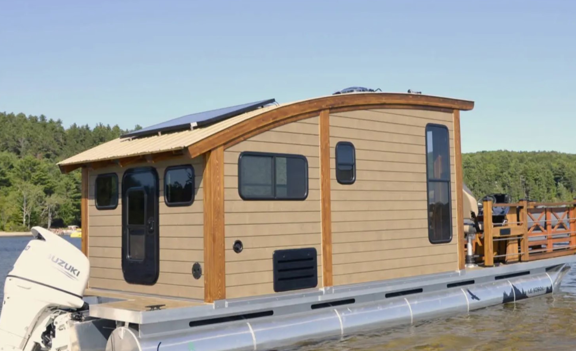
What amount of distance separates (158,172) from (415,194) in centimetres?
467

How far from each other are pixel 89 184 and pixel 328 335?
4.98 meters

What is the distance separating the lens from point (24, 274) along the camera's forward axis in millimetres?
8673

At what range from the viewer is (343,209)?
10391mm

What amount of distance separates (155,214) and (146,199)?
1.19 ft

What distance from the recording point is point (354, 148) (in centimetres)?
1064

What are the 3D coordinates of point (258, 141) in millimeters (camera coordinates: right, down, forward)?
(-438, -496, 9437)

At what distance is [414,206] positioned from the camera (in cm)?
1156

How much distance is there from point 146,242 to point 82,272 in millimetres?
1230

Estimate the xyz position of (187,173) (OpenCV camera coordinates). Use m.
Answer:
(-1.46, -0.03, 9.34)

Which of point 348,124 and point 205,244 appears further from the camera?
point 348,124

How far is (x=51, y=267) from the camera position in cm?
877

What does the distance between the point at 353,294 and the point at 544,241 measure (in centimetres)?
650

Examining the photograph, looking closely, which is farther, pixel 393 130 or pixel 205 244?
pixel 393 130

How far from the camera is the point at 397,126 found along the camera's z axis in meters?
11.3

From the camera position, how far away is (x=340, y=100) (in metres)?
10.5

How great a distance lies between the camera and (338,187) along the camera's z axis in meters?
10.4

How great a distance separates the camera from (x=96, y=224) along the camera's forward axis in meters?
11.2

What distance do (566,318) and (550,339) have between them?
6.92 ft

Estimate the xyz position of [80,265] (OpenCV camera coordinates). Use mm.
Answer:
(-2858, 1240, 8988)

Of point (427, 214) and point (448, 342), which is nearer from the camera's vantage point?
point (448, 342)
